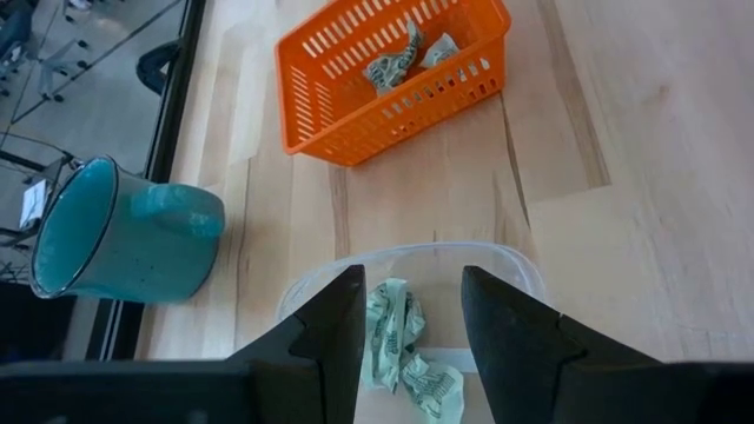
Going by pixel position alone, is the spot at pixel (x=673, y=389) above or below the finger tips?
below
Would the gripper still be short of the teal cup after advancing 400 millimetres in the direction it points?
no
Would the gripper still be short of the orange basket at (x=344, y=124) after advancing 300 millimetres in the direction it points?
no
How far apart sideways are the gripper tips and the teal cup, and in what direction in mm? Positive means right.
-188
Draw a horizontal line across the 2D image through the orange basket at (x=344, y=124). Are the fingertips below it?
yes
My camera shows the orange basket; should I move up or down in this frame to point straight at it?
up
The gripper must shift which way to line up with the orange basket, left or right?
left
